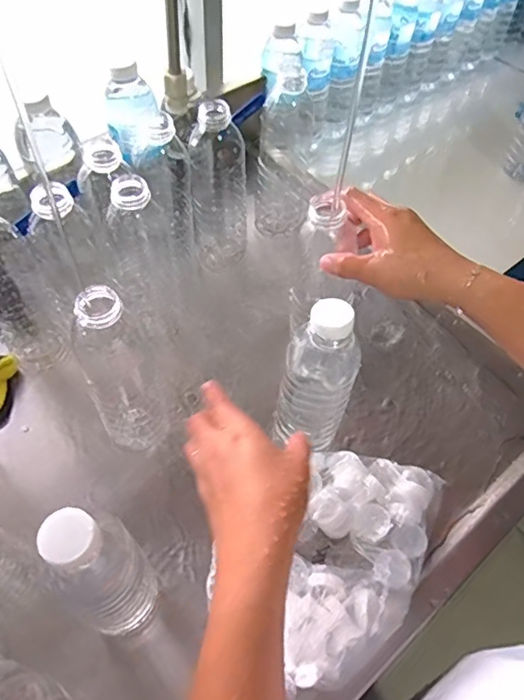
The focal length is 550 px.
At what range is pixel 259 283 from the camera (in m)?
0.682

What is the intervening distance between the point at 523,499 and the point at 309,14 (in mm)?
671

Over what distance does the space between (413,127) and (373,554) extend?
2.852 feet

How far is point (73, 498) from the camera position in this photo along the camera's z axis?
1.760 feet

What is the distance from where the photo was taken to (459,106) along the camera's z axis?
108.6 cm

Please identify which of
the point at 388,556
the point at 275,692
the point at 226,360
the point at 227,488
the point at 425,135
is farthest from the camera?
the point at 425,135

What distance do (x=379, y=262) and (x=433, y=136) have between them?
2.651 ft

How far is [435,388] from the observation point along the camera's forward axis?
0.606 meters

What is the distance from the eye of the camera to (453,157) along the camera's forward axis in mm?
960

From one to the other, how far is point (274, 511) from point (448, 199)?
809 mm

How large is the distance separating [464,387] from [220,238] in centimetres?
35.2

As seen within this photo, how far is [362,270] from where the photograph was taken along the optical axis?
1.460 feet

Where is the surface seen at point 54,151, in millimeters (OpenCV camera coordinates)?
(-215, -206, 567)

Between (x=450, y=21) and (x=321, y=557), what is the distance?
0.909 m

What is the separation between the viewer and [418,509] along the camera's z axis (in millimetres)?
502

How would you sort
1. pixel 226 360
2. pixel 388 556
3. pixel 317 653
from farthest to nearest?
pixel 226 360
pixel 388 556
pixel 317 653

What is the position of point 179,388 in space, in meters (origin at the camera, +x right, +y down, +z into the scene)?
(-0.088, 0.042, 0.588)

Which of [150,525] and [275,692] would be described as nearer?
[275,692]

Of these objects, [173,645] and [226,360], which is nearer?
[173,645]

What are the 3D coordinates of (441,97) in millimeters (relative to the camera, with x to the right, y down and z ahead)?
(339, -477, 1032)

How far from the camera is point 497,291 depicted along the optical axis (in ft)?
1.332

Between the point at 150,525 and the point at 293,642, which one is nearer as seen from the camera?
the point at 293,642

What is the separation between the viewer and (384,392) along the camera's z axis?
0.600m
